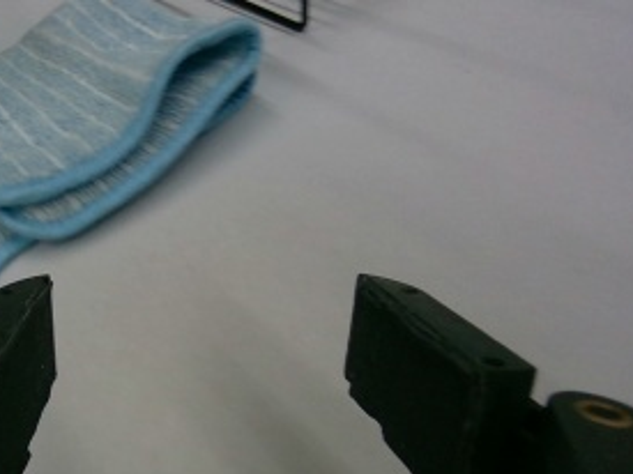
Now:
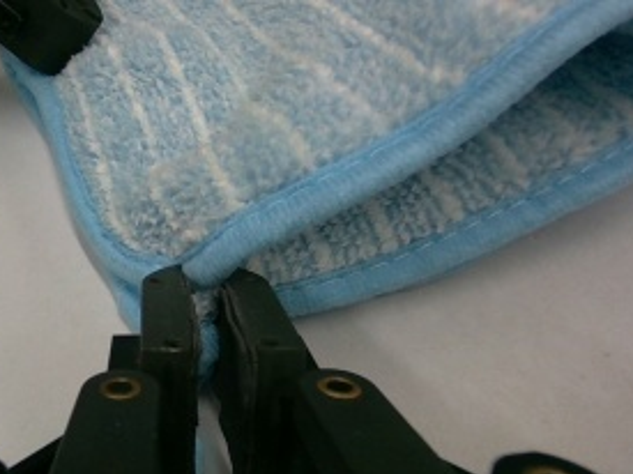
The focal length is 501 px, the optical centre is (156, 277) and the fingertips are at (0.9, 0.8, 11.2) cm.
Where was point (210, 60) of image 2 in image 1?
[24, 107]
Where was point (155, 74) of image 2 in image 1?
out of view
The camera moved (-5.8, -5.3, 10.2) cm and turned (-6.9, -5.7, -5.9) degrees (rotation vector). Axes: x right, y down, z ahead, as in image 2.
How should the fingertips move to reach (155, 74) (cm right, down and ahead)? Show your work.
Same point in image 1: out of view, so can't triangulate
Depth by eye ≈ 14.9 cm
Right of the camera = (x - centre x) × depth / focal length = (155 - 156) × 14.9 / 501 = 0.0 cm
Down from the camera = (y - centre y) × depth / focal length = (74 - 277) × 14.9 / 501 = -6.0 cm
Offset = (right, down, depth) - fingertips = (0.0, -6.0, 14.9) - (0.9, 0.8, 11.2) = (-0.9, -6.8, 3.7) cm
Between the fingers? no
